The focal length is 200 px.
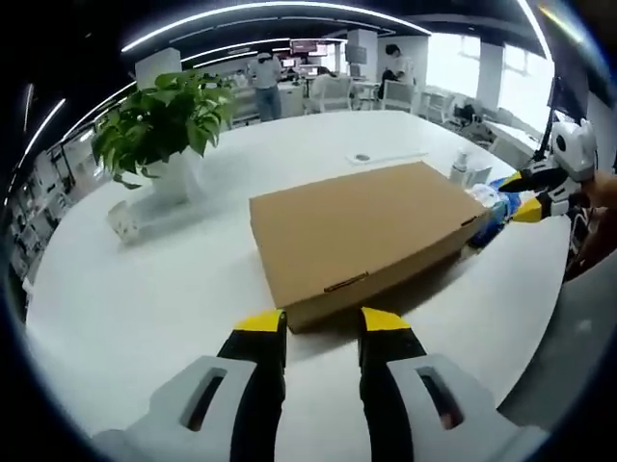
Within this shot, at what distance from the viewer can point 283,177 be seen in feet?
1.54

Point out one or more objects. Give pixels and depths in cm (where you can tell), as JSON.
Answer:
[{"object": "shoe box", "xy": [362, 235], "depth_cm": 20.2}, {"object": "white table", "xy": [145, 308]}]

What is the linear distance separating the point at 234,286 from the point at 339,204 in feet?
0.60

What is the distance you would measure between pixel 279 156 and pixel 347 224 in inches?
16.83

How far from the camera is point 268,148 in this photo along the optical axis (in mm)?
617

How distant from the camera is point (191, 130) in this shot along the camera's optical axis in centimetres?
28.4

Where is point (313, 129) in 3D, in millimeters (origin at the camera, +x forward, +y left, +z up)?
(753, 12, 383)

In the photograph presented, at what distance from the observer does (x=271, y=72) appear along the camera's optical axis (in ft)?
6.80

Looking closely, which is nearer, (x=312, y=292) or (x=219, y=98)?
(x=312, y=292)

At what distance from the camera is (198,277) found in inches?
10.66

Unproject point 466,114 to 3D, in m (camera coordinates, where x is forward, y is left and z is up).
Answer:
(3.170, -3.366, 2.515)

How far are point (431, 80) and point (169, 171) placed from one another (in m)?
6.27

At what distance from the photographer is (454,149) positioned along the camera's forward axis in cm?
63.4

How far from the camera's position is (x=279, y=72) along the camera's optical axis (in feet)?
7.05

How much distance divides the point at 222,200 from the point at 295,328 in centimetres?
32.8

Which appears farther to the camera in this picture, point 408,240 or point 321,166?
point 321,166

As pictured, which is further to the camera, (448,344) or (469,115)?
(469,115)

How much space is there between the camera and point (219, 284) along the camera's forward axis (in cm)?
26.4
